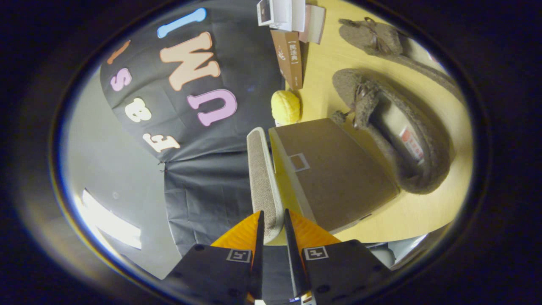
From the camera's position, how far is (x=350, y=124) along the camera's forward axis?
271 mm

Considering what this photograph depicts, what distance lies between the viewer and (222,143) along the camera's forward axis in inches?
47.15

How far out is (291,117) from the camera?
21.92 inches

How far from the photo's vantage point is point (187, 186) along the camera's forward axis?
3.664 feet

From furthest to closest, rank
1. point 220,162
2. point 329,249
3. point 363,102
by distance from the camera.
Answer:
1. point 220,162
2. point 363,102
3. point 329,249

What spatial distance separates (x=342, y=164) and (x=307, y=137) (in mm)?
96

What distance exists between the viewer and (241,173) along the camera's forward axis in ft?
4.021

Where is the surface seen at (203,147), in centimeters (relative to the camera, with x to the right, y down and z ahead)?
(-66.5, -11.2, 119.3)

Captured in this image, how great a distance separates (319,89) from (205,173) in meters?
1.222

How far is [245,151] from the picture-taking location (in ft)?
4.292

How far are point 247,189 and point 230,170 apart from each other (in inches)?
10.21

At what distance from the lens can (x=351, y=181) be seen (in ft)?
0.620

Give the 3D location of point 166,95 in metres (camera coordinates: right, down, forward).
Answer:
(-0.700, -0.468, 0.604)

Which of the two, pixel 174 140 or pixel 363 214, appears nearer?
pixel 363 214

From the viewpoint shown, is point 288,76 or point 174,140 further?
point 174,140

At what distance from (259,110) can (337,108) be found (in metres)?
0.755

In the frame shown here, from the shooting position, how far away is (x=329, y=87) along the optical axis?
29.8 centimetres
